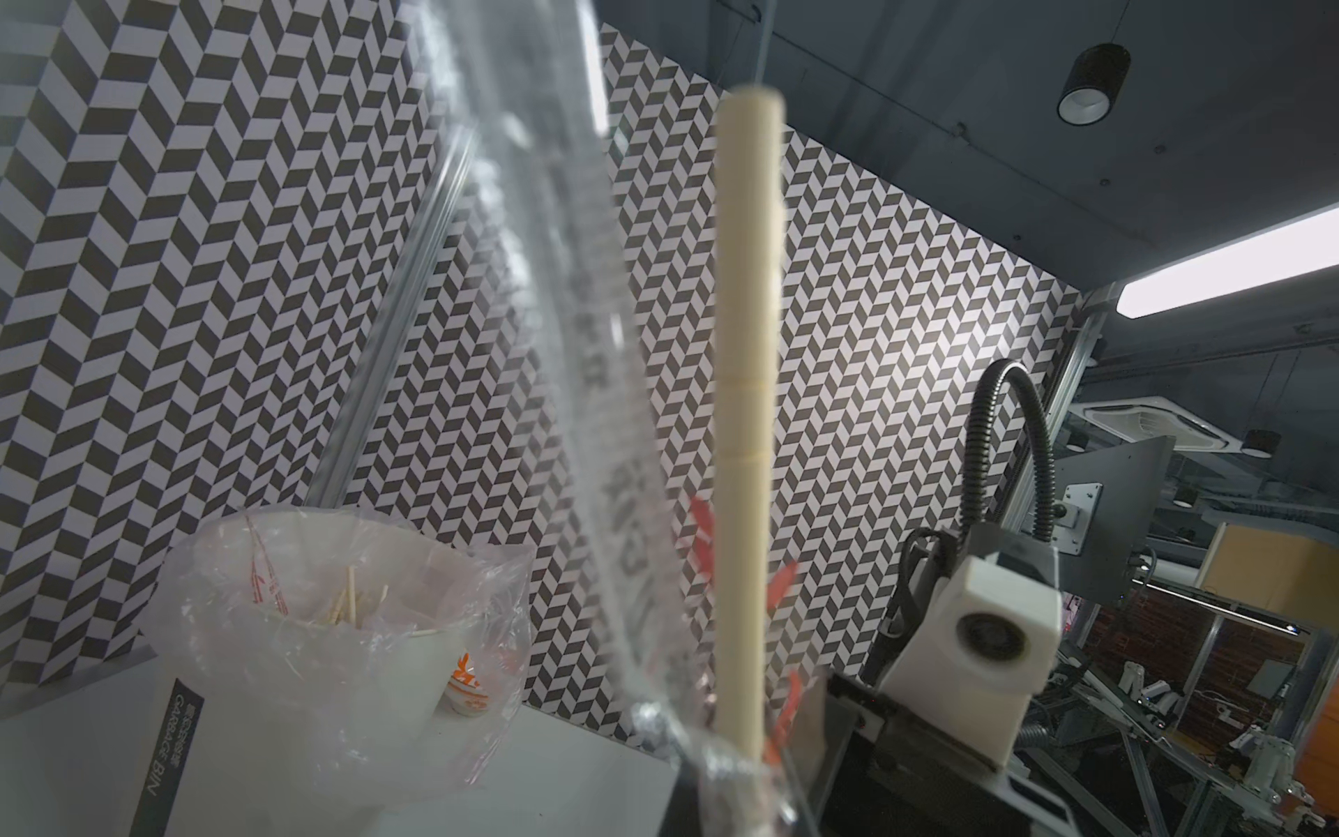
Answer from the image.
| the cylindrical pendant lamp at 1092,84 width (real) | 15 cm. |
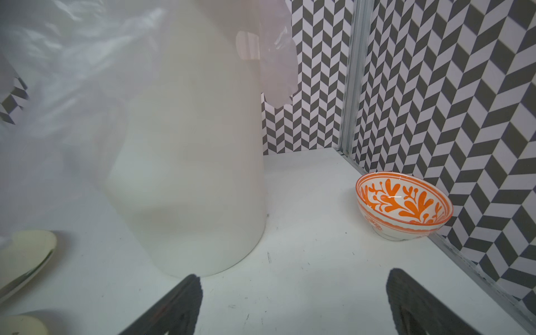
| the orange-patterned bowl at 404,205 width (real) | 12 cm. |
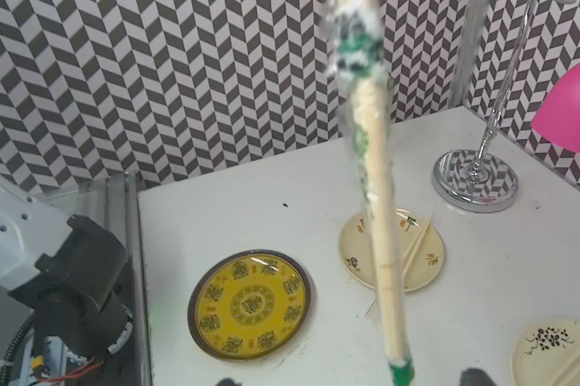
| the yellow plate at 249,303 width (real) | 16 cm. |
